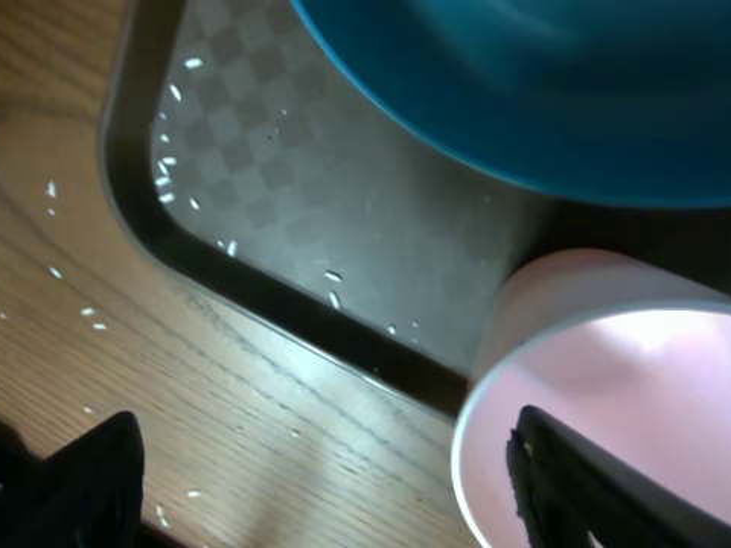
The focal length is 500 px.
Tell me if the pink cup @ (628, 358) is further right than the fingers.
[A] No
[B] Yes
[B] Yes

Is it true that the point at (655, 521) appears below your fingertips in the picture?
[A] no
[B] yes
[B] yes

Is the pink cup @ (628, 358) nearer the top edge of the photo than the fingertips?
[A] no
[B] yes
[B] yes

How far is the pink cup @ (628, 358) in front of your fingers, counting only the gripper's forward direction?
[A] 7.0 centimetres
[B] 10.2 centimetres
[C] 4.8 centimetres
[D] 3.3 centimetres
[A] 7.0 centimetres

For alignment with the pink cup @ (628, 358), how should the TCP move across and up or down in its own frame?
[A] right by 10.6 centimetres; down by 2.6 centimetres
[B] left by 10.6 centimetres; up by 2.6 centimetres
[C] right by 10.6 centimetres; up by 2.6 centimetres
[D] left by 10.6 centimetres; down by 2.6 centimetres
[A] right by 10.6 centimetres; down by 2.6 centimetres

